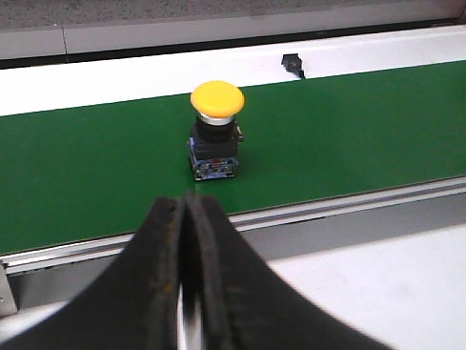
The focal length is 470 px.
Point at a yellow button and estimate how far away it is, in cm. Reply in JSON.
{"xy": [215, 98], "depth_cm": 32.6}
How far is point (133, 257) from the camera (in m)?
0.085
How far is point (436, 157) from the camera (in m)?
0.395
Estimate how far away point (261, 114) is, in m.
0.431
